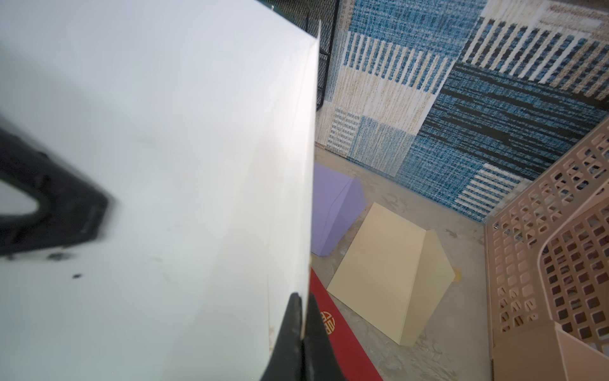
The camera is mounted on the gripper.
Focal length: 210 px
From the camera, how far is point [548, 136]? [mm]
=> 380 millimetres.
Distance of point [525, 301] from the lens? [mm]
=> 282 millimetres.
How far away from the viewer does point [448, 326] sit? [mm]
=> 308 millimetres.
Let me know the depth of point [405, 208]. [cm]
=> 47.2 centimetres.
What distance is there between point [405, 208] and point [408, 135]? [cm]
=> 15.7 centimetres.
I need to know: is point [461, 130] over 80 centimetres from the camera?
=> No.
